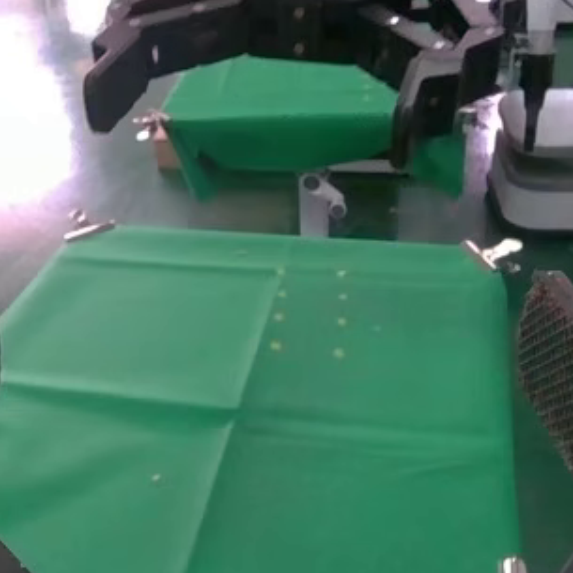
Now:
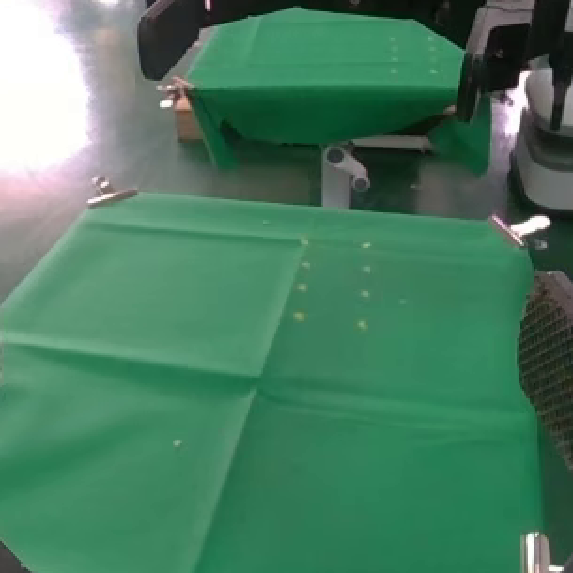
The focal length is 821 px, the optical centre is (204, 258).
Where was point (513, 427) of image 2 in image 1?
[490, 451]
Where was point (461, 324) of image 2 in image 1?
[436, 349]
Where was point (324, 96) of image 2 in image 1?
[299, 125]
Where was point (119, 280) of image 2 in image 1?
[98, 315]
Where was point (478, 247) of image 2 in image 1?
[452, 271]
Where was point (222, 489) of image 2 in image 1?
[202, 522]
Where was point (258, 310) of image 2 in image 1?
[236, 341]
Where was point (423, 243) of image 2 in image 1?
[398, 269]
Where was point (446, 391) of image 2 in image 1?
[422, 417]
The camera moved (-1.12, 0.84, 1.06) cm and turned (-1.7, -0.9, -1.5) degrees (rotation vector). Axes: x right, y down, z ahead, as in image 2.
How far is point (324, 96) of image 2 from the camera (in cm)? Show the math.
Same point in image 1: (299, 125)
Lens distortion: small
Without the rotation = (299, 125) rotated by (1.7, 0.9, 1.5) degrees = (316, 102)
Parallax in x = 316 - 324 = -8 px, too small to triangulate
Depth by eye ≈ 160.1 cm
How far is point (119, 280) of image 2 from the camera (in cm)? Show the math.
Same point in image 1: (98, 315)
Lens distortion: small
Without the rotation = (98, 315) rotated by (1.7, 0.9, 1.5) degrees = (110, 288)
Parallax in x = 110 - 119 = -9 px, too small to triangulate
Depth by eye ≈ 95.8 cm
